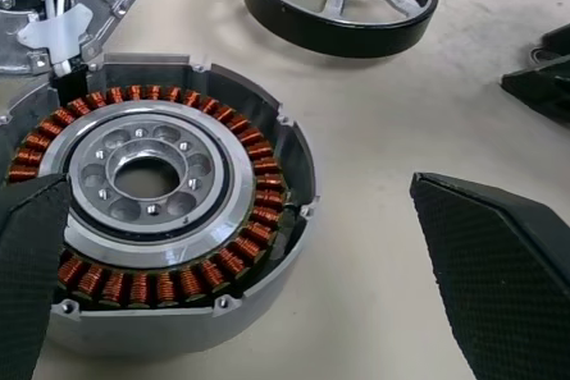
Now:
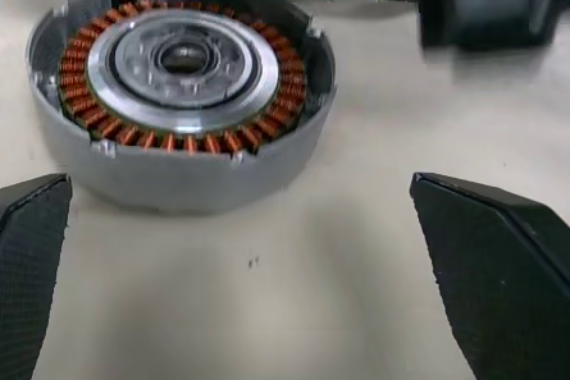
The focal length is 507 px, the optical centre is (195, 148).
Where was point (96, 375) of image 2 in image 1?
out of view
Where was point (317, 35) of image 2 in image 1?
[289, 124]
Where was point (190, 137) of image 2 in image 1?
[163, 275]
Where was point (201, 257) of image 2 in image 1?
out of view
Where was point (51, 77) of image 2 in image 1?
out of view
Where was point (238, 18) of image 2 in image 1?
[200, 107]
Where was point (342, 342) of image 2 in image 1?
out of view
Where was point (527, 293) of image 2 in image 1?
on the gripper
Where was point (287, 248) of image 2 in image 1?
out of view
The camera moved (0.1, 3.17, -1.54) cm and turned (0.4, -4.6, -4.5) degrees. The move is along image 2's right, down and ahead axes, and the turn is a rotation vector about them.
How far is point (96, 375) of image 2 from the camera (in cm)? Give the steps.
Same point in image 1: out of view, so can't triangulate
Depth by eye ≈ 10.3 cm
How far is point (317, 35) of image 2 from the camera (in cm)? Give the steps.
Same point in image 1: (289, 124)
Lens distortion: small
Corrected for the turn = (289, 124) rotated by (-0.4, 4.6, 4.5) degrees = (333, 136)
Shift in y = 136 − 35 = 101 px
Pixels from centre = 136 − 148 = -12 px
Depth = (focal length × move down − pixels from centre × move ahead) / shift = (507 × 3.17 − (-12) × (-1.54)) / 101 = (1607.19 − 18.48) / 101 = 1588.71 / 101 = 15.7 cm
